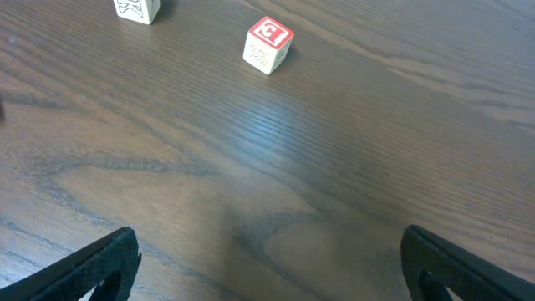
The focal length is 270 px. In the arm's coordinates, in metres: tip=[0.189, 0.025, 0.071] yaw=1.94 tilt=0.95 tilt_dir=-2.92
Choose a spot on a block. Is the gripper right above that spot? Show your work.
Block: at (270, 36)
Going straight down, the gripper lands at: (235, 270)
Gap right in the picture ≈ 0.012 m
Gap up in the picture ≈ 0.172 m
Picture right, in the arm's axes = (cos(yaw), sin(yaw)) = (cos(1.94), sin(1.94)) = (-0.361, 0.933)
Picture up, in the arm's axes = (-sin(yaw), cos(yaw)) = (-0.933, -0.361)
Move = gap right × picture right + gap up × picture up = 0.012 × (-0.361, 0.933) + 0.172 × (-0.933, -0.361) = (-0.165, -0.051) m
New position = tip + move = (0.189, 0.025) + (-0.165, -0.051) = (0.024, -0.026) m
Length of the move = √((-0.165)² + (-0.051)²) = 0.173 m
Lined up (within 0.02 m)? 0.173 ≥ 0.02, so no
